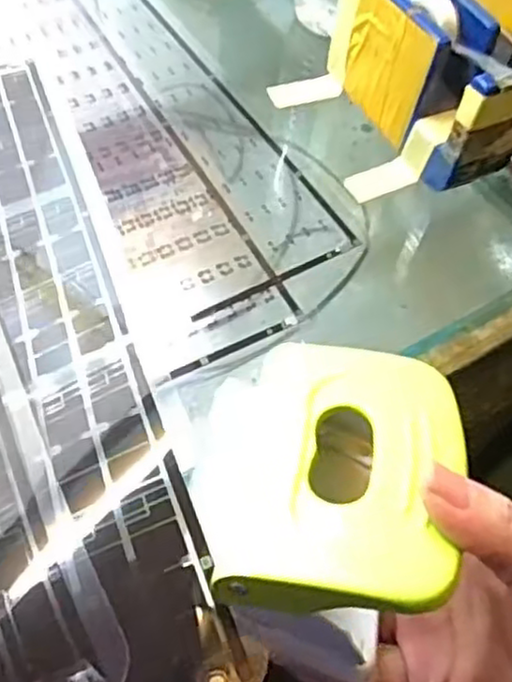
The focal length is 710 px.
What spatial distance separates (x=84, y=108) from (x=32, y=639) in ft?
1.033

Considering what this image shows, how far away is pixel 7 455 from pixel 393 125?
0.297m

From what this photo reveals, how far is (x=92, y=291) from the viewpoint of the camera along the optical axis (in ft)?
1.039

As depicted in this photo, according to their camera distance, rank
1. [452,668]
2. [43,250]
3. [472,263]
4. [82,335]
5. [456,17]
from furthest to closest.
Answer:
[472,263] → [456,17] → [43,250] → [82,335] → [452,668]

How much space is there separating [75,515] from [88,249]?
0.142m

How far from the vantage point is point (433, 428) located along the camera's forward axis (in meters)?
0.241

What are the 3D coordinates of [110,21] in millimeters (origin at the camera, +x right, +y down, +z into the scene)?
(-101, -222, 480)

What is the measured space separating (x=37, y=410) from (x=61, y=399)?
1.0cm

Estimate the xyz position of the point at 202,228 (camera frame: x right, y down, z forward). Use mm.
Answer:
(-30, -62, 385)

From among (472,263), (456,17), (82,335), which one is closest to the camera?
(82,335)

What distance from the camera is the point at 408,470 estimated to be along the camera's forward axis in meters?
0.226

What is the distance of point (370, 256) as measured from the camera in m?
0.599

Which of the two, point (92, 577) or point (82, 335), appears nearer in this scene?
point (92, 577)

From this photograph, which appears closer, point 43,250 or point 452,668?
point 452,668

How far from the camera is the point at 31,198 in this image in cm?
37.6

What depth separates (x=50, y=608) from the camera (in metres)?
0.227

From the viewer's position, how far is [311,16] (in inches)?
19.72

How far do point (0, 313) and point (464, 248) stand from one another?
442 mm

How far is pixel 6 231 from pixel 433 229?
0.400 metres

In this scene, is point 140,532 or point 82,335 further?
point 82,335

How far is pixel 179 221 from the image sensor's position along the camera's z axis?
38.6 cm

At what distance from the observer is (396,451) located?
23.4 centimetres

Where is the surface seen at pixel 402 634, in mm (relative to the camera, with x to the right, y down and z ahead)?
(55, 110, 272)
